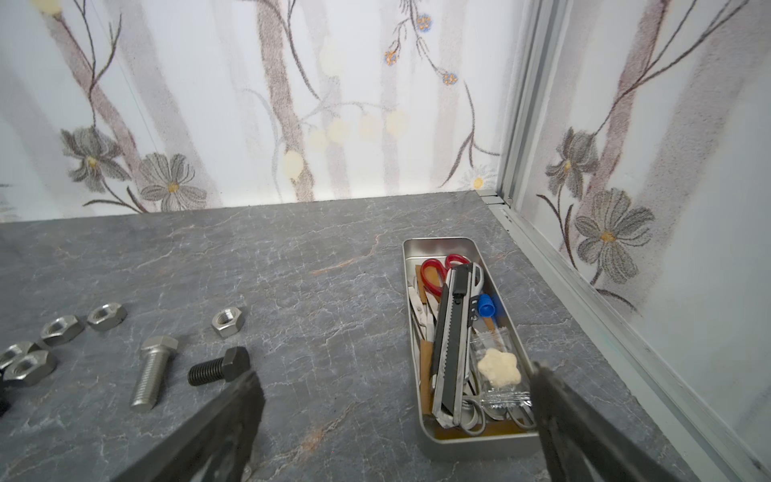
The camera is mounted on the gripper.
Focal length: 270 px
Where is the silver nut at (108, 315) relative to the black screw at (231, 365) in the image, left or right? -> Left
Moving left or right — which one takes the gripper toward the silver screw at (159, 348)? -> Left
